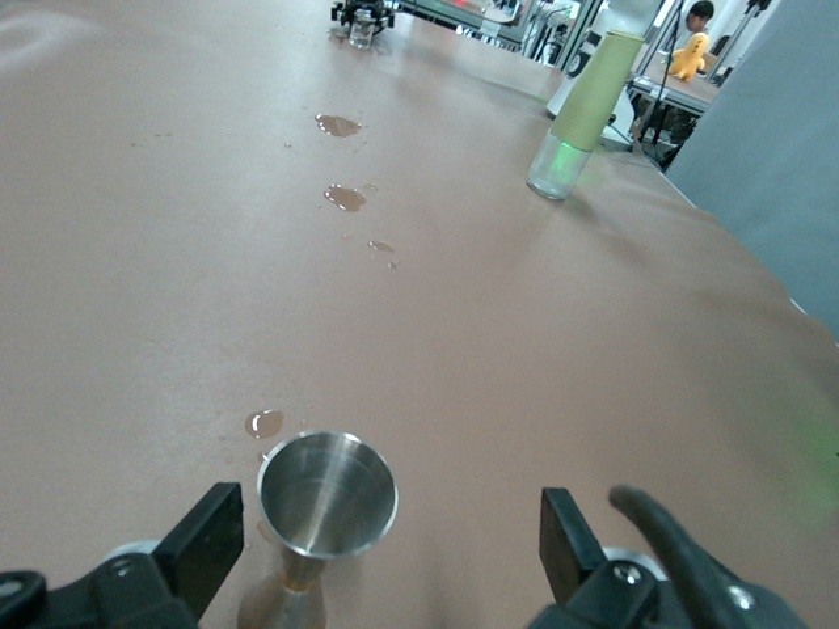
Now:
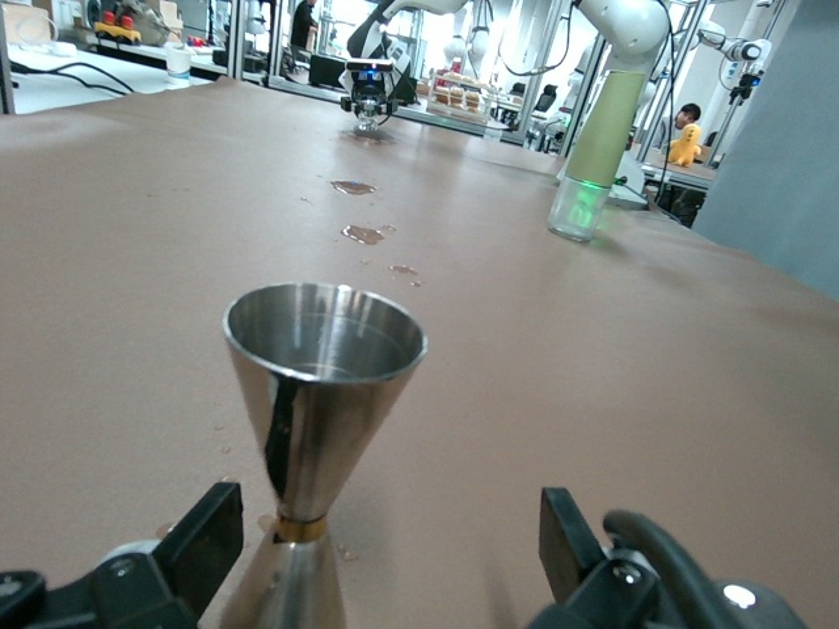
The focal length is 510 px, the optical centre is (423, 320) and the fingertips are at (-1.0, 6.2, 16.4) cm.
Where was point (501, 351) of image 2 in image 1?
[464, 348]
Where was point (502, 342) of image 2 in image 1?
[466, 337]
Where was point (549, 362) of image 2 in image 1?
[506, 359]
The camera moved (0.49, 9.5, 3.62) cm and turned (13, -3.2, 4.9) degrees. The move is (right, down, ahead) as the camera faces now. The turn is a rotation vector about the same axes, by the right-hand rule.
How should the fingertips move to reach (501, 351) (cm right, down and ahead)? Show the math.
In image 1: (464, 348)
Lens distortion: small
Corrected for the turn = (464, 348) rotated by (-13, 3.2, -4.9) degrees = (503, 463)
Shift in y = 463 - 351 = 112 px
Pixels from centre = 463 - 320 = 143 px
Depth = (focal length * move down - pixels from centre * move ahead) / shift = (510 * 9.5 - 143 * 3.62) / 112 = (4845 - 517.66) / 112 = 4327.34 / 112 = 38.6 cm
Right of the camera = (x - centre x) * depth / focal length = (501 - 423) * 38.6 / 510 = 5.9 cm
Down from the camera = (y - centre y) * depth / focal length = (351 - 320) * 38.6 / 510 = 2.3 cm
From the fingertips = (right, down, depth) - fingertips = (5.9, 2.3, 38.6) - (-1.0, 6.2, 16.4) = (6.9, -3.9, 22.2) cm
Is that point where the fingertips would close? no
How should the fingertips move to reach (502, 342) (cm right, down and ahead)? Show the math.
In image 1: (466, 337)
Lens distortion: small
Corrected for the turn = (466, 337) rotated by (-13, 3.2, -4.9) degrees = (503, 451)
Shift in y = 451 - 342 = 109 px
Pixels from centre = 451 - 320 = 131 px
Depth = (focal length * move down - pixels from centre * move ahead) / shift = (510 * 9.5 - 131 * 3.62) / 109 = (4845 - 474.22) / 109 = 4370.78 / 109 = 40.1 cm
Right of the camera = (x - centre x) * depth / focal length = (502 - 423) * 40.1 / 510 = 6.2 cm
Down from the camera = (y - centre y) * depth / focal length = (342 - 320) * 40.1 / 510 = 1.7 cm
From the fingertips = (right, down, depth) - fingertips = (6.2, 1.7, 40.1) - (-1.0, 6.2, 16.4) = (7.2, -4.5, 23.7) cm
Is that point where the fingertips would close? no
